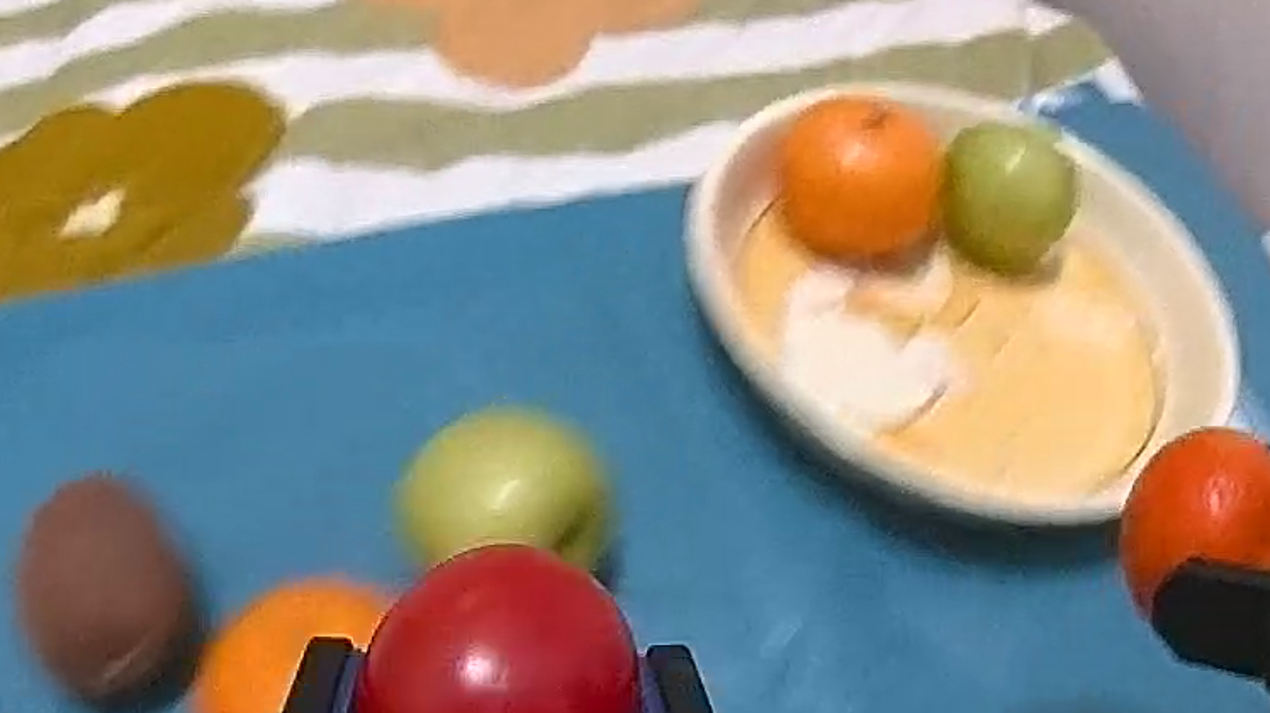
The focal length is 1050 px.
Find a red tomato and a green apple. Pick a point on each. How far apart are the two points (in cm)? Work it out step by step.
Red tomato: pixel (503, 673), depth ≈ 10.4 cm
Green apple: pixel (503, 474), depth ≈ 25.5 cm
Gap in the image plane ≈ 1.0 cm
Depth gap = 25.5 − 10.4 = 15.1 cm
Distance = √(gap in the image plane² + depth gap²) = √(1.0² + 15.1²) = 15.1 cm
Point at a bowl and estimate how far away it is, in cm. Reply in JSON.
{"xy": [1124, 221], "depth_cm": 35.4}
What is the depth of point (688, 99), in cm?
74.2
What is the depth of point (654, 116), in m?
0.73
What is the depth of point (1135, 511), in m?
0.16
